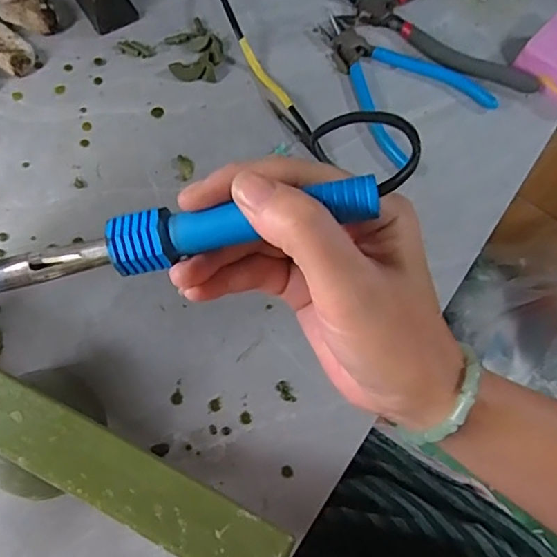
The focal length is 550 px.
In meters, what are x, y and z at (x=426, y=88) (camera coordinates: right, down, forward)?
(0.120, -0.155, 0.482)

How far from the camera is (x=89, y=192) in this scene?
40.1 cm

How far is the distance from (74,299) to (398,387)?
0.233 m

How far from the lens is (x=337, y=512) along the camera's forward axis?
18.66 inches

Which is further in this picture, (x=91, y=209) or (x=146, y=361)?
(x=91, y=209)

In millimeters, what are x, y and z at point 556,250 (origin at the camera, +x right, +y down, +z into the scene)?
(410, -38, 864)

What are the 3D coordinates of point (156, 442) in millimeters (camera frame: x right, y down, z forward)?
(-78, 104, 338)

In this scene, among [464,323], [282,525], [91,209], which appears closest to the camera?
[282,525]

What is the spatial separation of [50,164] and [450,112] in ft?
1.050

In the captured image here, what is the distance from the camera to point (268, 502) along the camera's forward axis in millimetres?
333

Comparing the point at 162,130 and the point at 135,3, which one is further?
the point at 135,3

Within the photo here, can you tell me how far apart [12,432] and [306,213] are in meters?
0.171

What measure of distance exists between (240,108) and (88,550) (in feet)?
1.108

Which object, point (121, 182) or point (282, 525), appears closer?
point (282, 525)

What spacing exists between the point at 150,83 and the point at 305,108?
125mm

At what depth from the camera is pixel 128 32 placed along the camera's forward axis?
466 millimetres

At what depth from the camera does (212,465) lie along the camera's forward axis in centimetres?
33.7

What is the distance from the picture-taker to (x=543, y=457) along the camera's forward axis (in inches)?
10.21

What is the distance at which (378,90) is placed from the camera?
47.2 centimetres

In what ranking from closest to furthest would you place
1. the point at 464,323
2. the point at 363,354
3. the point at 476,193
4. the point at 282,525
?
1. the point at 363,354
2. the point at 282,525
3. the point at 476,193
4. the point at 464,323

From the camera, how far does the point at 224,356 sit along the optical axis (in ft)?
1.199

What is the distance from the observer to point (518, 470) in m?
0.265

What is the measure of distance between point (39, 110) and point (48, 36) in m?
0.075
